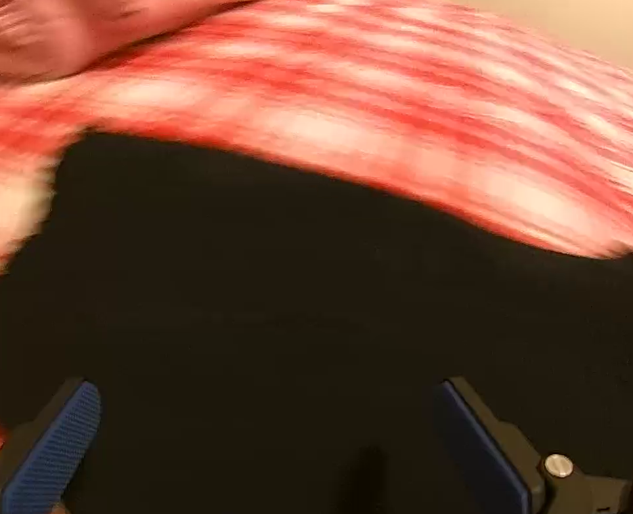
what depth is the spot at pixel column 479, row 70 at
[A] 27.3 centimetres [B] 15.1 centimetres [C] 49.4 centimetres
[C]

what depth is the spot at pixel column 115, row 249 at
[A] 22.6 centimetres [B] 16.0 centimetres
[B]

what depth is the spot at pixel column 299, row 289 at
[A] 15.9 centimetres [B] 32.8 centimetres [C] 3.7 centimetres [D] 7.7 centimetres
[A]

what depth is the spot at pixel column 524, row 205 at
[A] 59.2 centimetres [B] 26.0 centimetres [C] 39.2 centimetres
[B]

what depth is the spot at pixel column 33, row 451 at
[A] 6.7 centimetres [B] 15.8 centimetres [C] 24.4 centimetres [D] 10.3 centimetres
[A]

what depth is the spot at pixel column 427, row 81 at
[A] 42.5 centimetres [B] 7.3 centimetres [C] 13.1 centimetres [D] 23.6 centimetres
[A]

